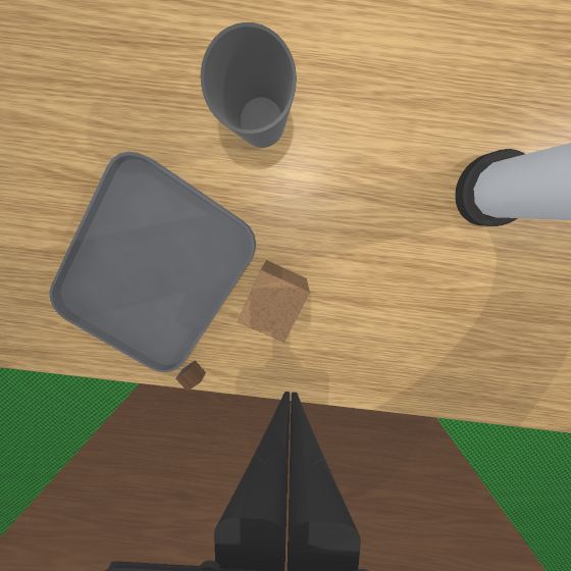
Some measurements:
Depth estimate for the cup @ (250, 82), please. (Unit: millimetres)
295 mm

Please report the distance between the lens and the block @ (191, 375). (Unit: millimetres)
398 mm

How much is the distance from the tray @ (150, 263) to the box @ (274, 301)? (Unit: millimetres)
194 mm

Report the depth value at the tray @ (150, 263). (Unit: millimetres)
382 mm

Depth to the box @ (274, 301), please. (Unit: millimetres)
318 mm

Tell me the distance between the camera and the spot at (374, 143). (Unit: millimetres)
340 mm

Is the gap between the camera and the spot at (136, 428) smaller than 590 mm?
no

How much distance separates the camera from the spot at (16, 482)? (Unit: millimetres)
1574 mm

